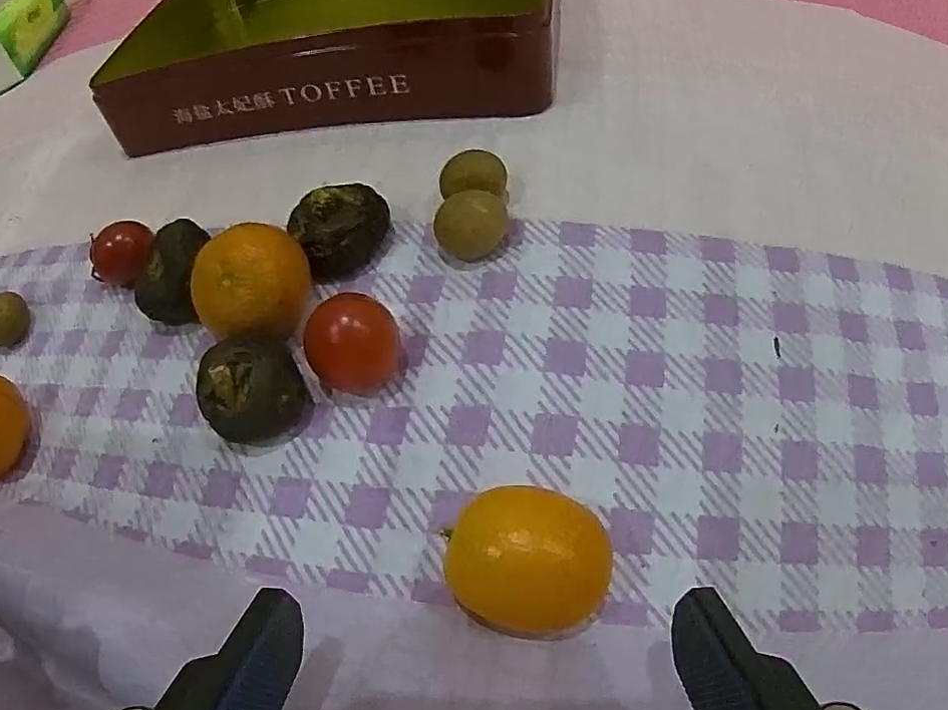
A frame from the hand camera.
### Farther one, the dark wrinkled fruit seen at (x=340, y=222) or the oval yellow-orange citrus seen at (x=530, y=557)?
dark wrinkled fruit

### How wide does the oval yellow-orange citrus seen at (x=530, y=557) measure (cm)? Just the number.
4.0

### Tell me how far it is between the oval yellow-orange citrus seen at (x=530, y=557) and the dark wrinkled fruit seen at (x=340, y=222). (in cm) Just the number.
13.3

